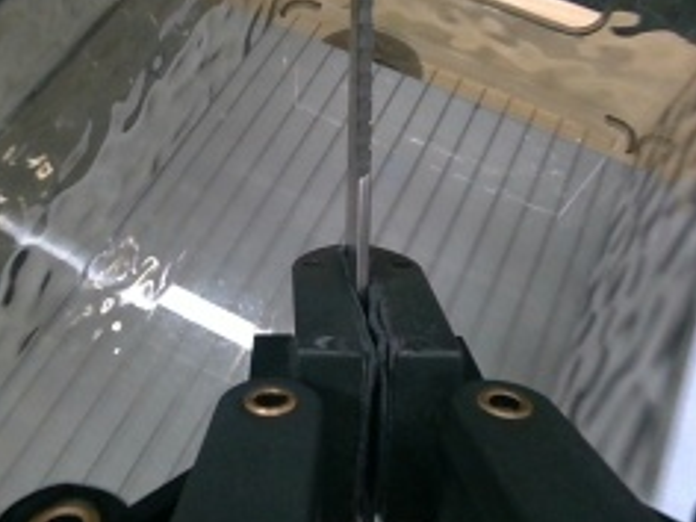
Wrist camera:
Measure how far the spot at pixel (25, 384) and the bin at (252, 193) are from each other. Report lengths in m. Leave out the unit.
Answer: 0.095
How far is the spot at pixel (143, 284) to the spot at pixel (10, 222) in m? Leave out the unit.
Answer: 0.053
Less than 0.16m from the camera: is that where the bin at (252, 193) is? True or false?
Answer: false
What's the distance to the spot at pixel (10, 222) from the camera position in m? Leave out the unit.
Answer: 0.156
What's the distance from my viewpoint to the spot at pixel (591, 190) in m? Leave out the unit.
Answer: 0.235
